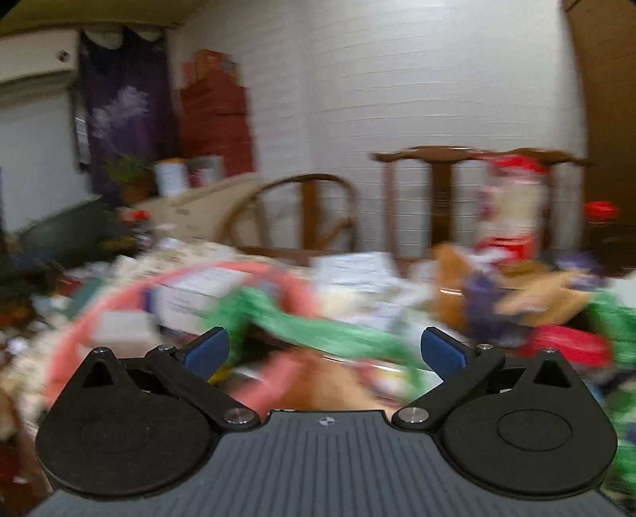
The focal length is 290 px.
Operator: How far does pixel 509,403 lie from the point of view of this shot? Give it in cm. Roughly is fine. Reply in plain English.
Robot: From where the picture was taken, pixel 509,403 is about 5 cm away.
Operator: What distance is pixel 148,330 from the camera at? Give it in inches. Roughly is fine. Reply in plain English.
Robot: The depth of pixel 148,330 is 9 in.
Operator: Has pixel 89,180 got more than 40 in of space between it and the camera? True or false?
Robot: true
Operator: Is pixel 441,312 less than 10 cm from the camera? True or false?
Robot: false
